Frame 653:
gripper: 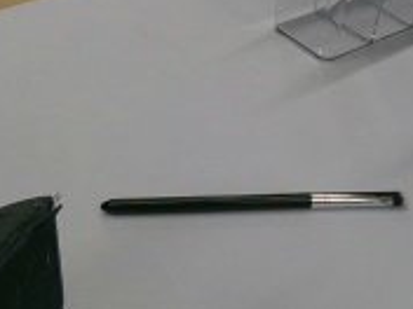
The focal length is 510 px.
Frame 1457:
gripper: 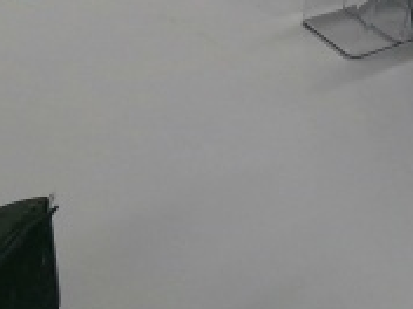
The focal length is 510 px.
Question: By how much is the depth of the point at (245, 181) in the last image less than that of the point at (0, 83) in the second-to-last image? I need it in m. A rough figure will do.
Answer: 0.08 meters.

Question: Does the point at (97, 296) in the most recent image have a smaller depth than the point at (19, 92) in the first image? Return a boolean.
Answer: True

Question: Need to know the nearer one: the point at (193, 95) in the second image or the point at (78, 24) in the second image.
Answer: The point at (193, 95) in the second image.

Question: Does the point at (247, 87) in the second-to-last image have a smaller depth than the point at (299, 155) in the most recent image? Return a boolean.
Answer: False

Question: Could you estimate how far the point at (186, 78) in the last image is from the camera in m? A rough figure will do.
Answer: Approximately 0.32 meters.

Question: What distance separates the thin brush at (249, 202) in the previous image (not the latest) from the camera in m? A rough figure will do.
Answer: Approximately 0.25 meters.

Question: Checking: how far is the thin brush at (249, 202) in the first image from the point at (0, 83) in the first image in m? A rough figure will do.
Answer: Approximately 0.19 meters.

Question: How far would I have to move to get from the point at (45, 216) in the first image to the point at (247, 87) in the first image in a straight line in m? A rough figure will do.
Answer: Approximately 0.25 meters.

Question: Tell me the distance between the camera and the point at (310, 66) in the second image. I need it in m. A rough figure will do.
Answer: Approximately 0.34 meters.

